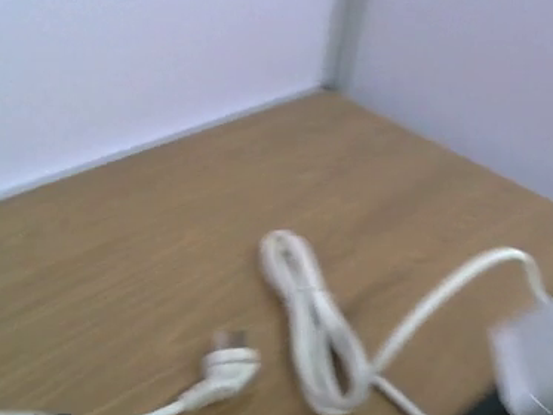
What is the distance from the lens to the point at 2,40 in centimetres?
49.5

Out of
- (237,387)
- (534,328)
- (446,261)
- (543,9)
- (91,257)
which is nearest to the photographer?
(534,328)

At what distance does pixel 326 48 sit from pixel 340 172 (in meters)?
0.267

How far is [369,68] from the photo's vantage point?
833 millimetres

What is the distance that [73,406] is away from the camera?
370mm

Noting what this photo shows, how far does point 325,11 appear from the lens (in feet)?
2.592

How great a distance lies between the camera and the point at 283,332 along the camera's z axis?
0.440 metres

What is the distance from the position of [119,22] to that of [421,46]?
0.390 metres

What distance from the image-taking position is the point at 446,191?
64.1 centimetres

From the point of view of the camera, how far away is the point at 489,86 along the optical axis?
2.325ft

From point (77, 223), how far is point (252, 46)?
0.321 meters

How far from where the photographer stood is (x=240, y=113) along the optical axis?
2.447 ft

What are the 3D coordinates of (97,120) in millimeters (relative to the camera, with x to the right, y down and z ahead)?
(-175, -85, 603)

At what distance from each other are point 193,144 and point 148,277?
217 millimetres

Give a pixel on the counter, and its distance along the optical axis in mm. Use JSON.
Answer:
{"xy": [137, 220], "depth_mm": 530}

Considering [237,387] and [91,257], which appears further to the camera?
[91,257]

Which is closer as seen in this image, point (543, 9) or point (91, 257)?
point (91, 257)

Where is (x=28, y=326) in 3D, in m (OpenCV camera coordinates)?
(-0.171, 0.083, 0.419)
